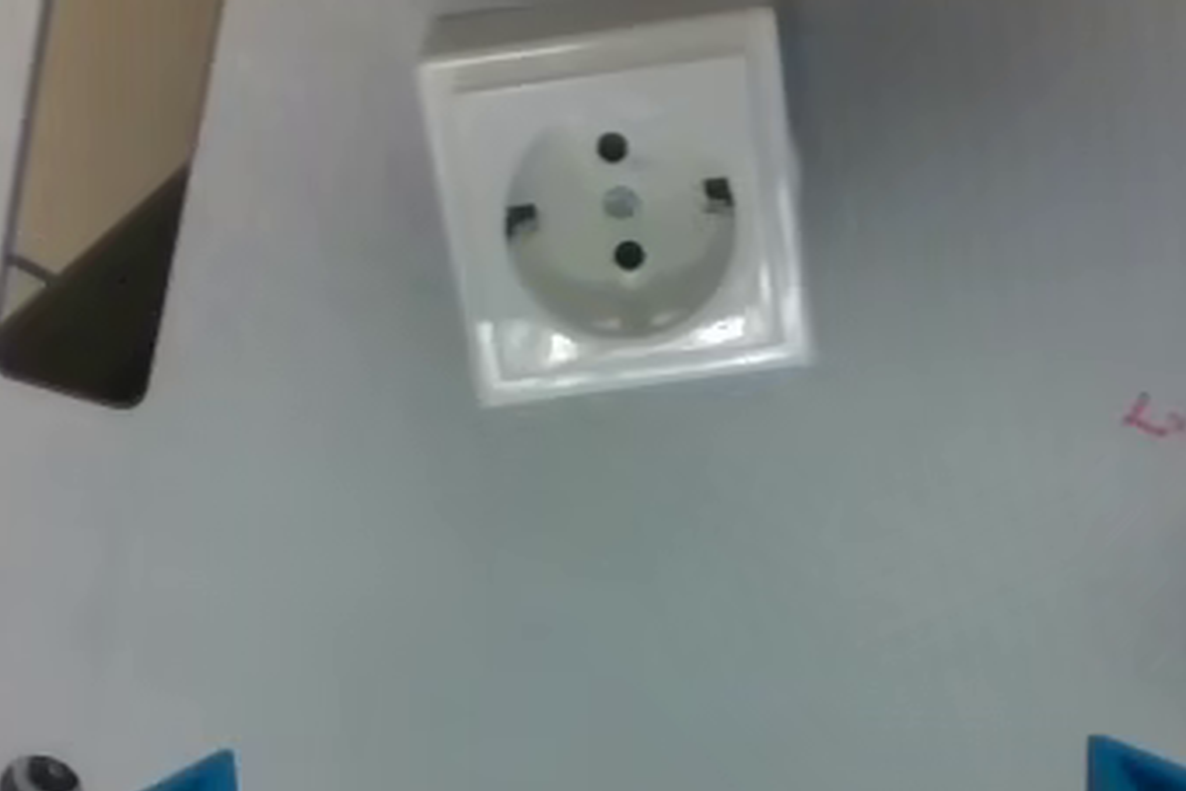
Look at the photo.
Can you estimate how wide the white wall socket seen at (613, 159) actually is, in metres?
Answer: 0.060 metres
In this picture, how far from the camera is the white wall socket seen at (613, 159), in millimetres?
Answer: 371 millimetres
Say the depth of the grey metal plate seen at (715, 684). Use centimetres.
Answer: 44.8 centimetres
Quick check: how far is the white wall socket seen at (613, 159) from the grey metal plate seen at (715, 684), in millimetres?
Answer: 122 millimetres
